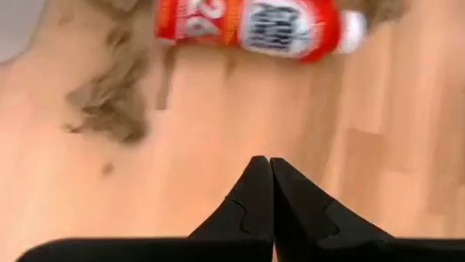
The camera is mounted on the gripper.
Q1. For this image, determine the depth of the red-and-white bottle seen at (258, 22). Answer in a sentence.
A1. The red-and-white bottle seen at (258, 22) appears at a camera distance of 10.7 inches.

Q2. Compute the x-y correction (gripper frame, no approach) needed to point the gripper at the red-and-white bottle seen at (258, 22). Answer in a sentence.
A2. You point straight at the red-and-white bottle seen at (258, 22) after moving 0.0 inches left and 1.4 inches up.

